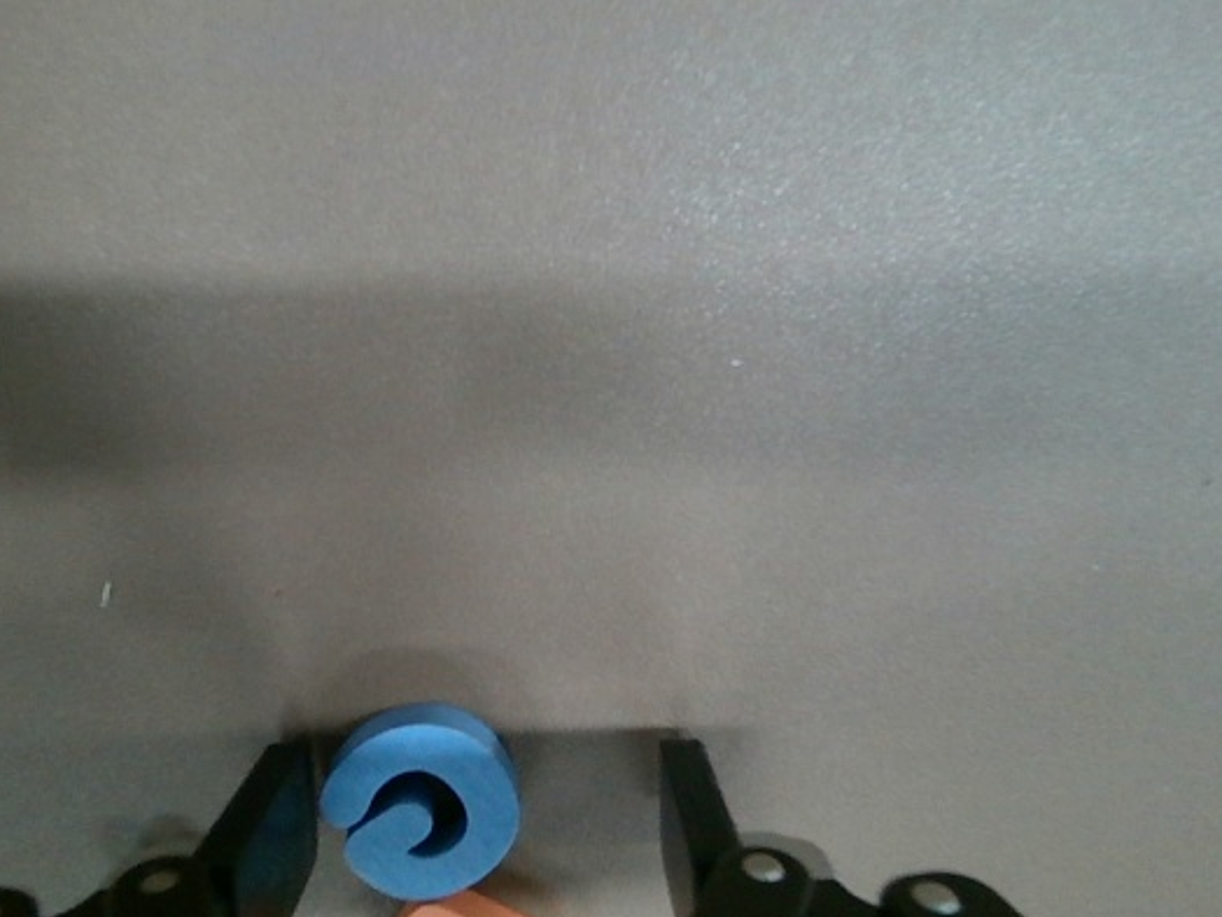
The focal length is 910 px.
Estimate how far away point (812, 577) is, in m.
0.149
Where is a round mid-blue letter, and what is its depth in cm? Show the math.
Pixel: (420, 796)
Opposite edges: (377, 717), (469, 884)
Size in pixels = √((469 − 377)² + (884 − 717)²) = 191 px
True size ≈ 3.2 cm
Depth = focal length × true size ÷ size in pixels = 910 × 3.2 ÷ 191 = 15.2 cm
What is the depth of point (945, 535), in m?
0.148
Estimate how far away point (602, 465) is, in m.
0.145
